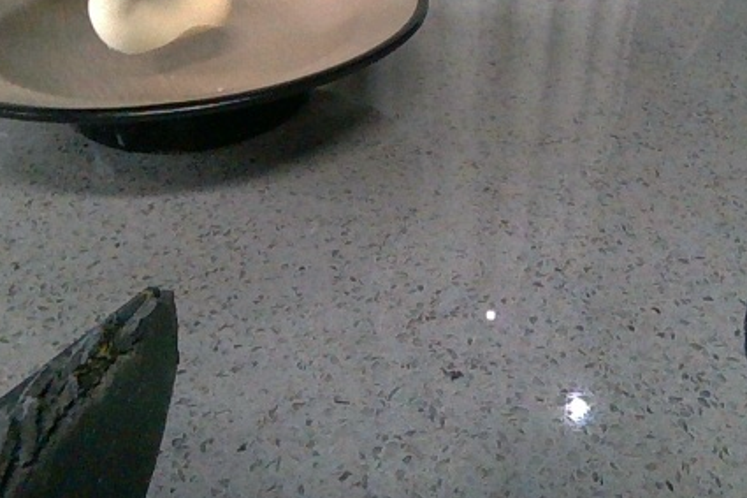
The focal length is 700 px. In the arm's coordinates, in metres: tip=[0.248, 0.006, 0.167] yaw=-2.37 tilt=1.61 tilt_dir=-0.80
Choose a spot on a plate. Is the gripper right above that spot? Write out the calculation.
Plate: at (4, 46)
Spot straight below the gripper: below the picture
Gap right in the picture ~ -0.184 m
Gap up in the picture ~ 0.221 m
Picture right, in the arm's axes = (cos(yaw), sin(yaw)) = (cos(-2.37), sin(-2.37)) = (-0.717, -0.697)
Picture up, in the arm's axes = (-sin(yaw), cos(yaw)) = (0.697, -0.717)
Move = gap right * picture right + gap up * picture up = -0.184 * (-0.717, -0.697) + 0.221 * (0.697, -0.717) = (0.286, -0.030) m
New position = tip + move = (0.248, 0.006) + (0.286, -0.030) = (0.534, -0.024) m
Distance to move = sqrt(0.286**2 + (-0.030)**2) = 0.288 m
Lined up (within 0.02 m)? 0.288 >= 0.02, so no
